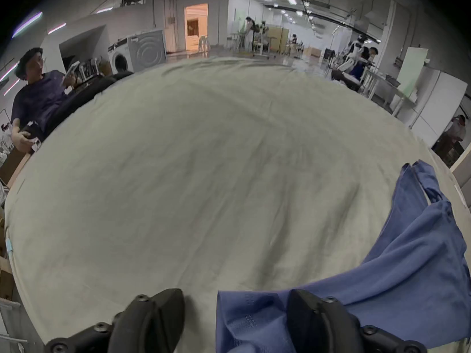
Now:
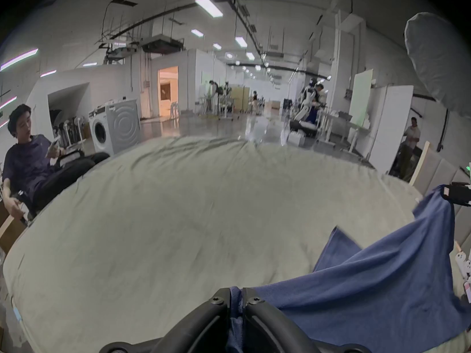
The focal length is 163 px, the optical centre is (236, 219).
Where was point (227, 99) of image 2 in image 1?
[263, 38]
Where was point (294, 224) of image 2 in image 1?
[365, 146]
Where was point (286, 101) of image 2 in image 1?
[328, 51]
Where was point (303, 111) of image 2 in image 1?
[348, 63]
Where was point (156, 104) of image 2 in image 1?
[183, 39]
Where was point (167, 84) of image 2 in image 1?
[195, 21]
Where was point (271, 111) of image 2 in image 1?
[310, 57]
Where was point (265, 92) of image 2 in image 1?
[306, 38]
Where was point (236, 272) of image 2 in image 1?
[314, 173]
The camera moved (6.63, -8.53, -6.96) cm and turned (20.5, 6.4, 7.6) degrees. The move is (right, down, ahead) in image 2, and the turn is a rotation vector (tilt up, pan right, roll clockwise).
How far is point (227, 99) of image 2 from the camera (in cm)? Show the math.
Match in image 1: (263, 38)
Lens distortion: too large to triangulate
Depth by eye ~ 520.8 cm
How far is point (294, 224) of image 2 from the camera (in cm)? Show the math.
Match in image 1: (365, 146)
Lens distortion: too large to triangulate
Depth by eye ~ 35.4 cm
